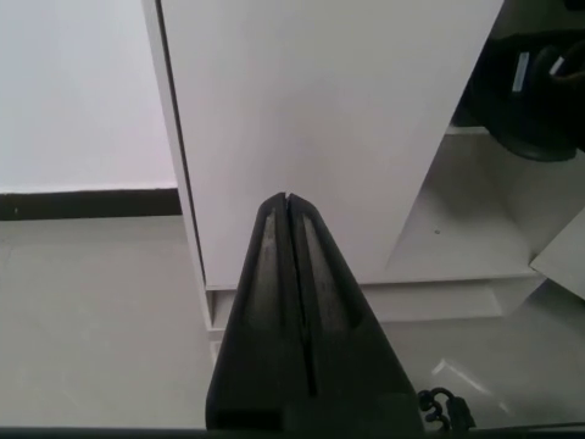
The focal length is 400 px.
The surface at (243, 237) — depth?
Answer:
0.352 meters.
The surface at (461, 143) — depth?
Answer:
0.561 meters.
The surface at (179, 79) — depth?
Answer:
0.235 meters.
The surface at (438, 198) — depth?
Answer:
0.508 meters.
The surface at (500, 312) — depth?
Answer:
0.548 meters.
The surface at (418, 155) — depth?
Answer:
0.308 meters.
